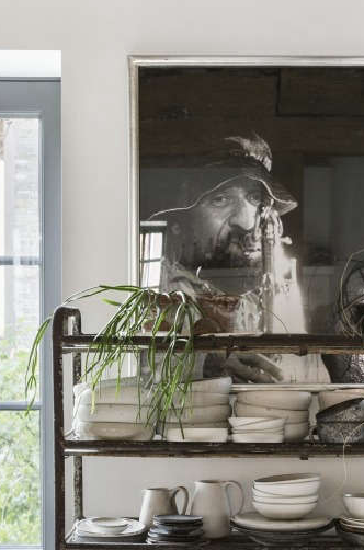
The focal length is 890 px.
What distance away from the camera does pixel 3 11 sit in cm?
251

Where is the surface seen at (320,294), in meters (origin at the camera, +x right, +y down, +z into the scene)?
(0.38, 0.05, 2.41)

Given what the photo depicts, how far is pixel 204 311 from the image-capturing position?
2185 mm

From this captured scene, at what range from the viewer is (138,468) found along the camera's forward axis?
2402mm

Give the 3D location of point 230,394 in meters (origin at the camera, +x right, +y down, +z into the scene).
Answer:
(0.12, 0.30, 2.19)

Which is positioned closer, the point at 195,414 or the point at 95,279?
the point at 195,414

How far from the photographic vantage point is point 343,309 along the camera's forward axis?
2.39m

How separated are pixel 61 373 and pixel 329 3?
1.26m

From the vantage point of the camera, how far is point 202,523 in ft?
6.84

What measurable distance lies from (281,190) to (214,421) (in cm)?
71

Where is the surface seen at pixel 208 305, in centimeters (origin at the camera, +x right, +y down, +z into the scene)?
(7, 8, 220)

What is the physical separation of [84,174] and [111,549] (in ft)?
3.35

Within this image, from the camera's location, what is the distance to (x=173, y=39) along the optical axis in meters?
2.48

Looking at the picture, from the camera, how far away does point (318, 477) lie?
2127 mm

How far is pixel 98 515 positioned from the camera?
7.93ft

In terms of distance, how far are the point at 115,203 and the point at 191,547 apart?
964 millimetres

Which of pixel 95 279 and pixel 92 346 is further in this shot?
pixel 95 279

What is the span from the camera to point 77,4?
8.21ft

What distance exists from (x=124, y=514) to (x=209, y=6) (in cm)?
142

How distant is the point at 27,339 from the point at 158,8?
1.06m

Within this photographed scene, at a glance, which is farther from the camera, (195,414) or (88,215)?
(88,215)
